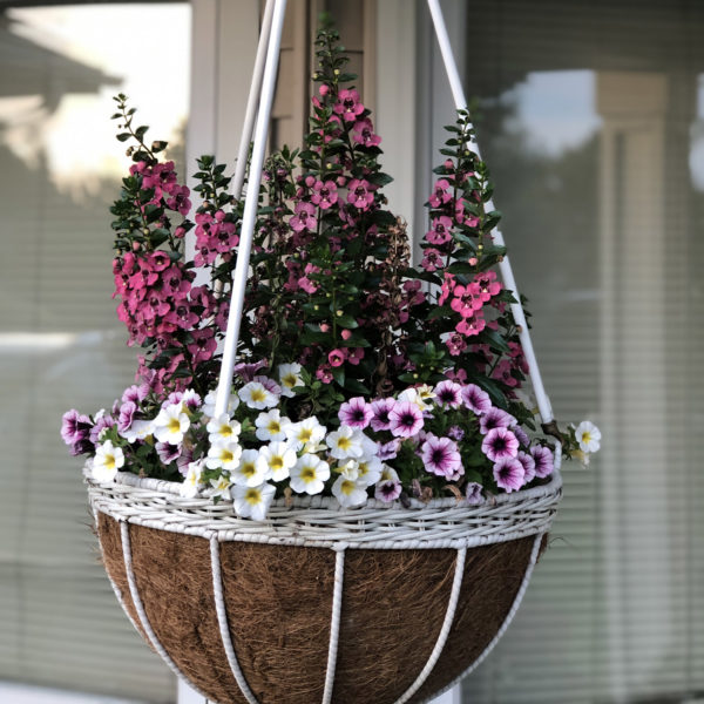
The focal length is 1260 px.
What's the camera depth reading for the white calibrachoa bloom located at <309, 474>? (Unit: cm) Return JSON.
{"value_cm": 85.1}
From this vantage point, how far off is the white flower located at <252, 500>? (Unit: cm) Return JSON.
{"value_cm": 84.1}
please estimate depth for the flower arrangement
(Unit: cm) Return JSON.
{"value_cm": 95.6}
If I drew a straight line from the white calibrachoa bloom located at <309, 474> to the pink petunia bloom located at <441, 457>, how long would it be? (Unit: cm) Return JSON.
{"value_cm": 9.9}
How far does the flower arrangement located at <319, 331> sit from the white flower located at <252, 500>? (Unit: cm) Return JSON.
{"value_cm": 16.8}
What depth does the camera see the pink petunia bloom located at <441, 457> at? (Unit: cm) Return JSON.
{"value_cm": 88.7}
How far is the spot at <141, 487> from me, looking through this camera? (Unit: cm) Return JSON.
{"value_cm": 90.0}
